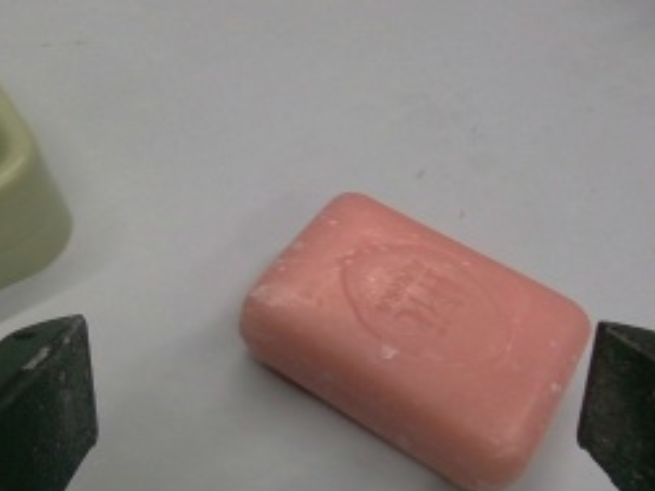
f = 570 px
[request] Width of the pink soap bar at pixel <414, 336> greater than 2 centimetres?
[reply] yes
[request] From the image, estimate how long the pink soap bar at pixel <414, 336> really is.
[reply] 7.3 centimetres
